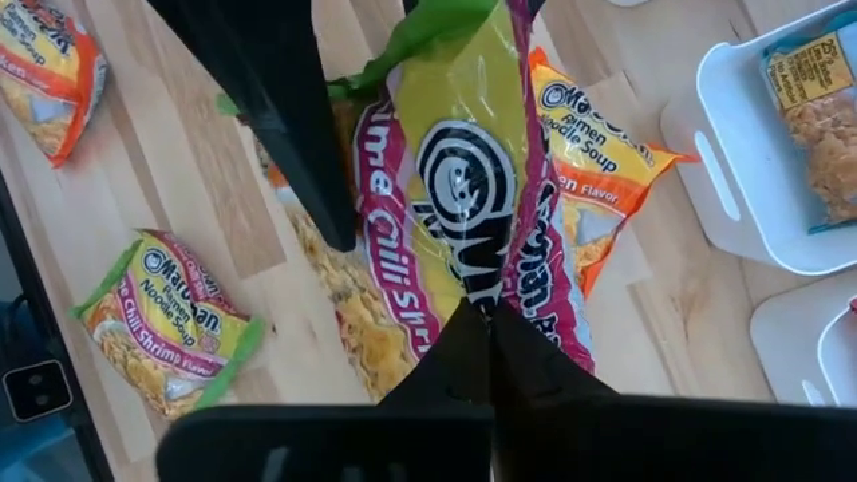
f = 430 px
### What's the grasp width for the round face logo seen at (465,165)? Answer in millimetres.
18 millimeters

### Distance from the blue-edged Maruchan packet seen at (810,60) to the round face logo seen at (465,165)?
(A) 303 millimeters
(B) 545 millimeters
(A)

